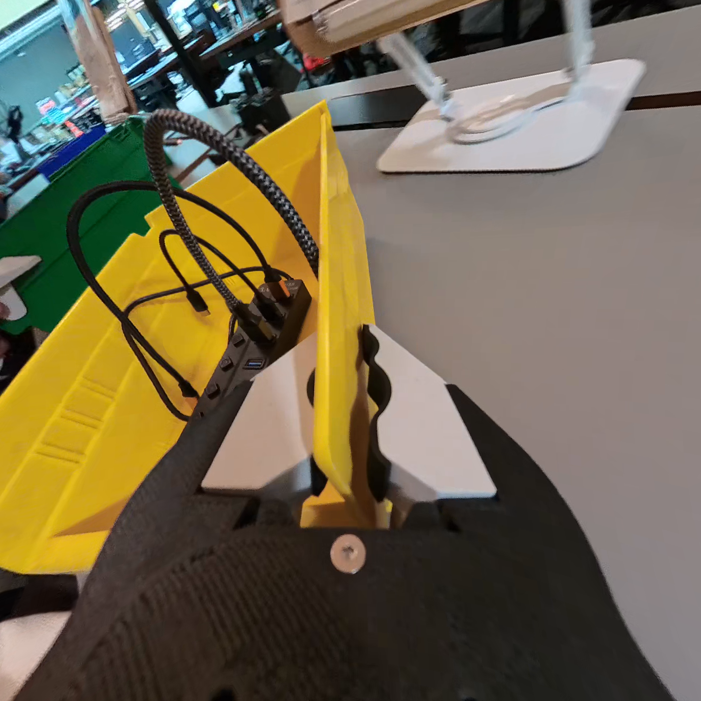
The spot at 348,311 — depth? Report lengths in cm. 13.1cm
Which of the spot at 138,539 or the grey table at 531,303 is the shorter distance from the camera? the spot at 138,539
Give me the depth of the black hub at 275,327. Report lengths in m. 0.214m
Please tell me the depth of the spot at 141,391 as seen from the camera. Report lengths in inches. 9.0in
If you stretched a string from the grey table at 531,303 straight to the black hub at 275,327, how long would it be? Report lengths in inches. 7.1in
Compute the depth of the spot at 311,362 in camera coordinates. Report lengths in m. 0.103m
